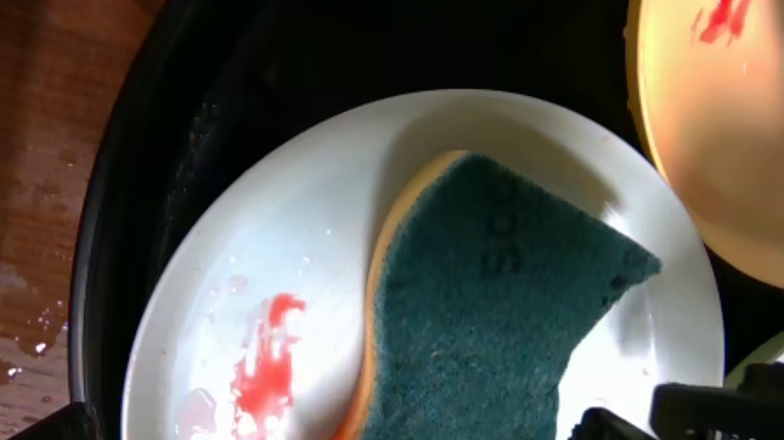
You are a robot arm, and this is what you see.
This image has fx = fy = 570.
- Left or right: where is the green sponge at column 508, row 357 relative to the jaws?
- right
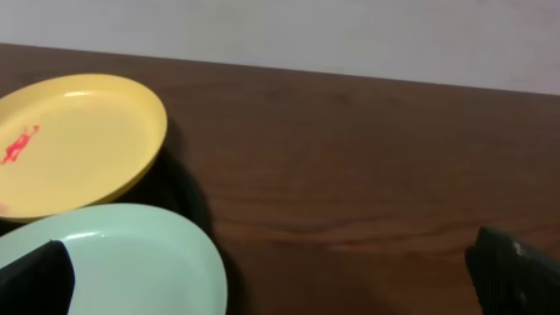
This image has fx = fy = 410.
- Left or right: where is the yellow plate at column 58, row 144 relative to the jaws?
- left
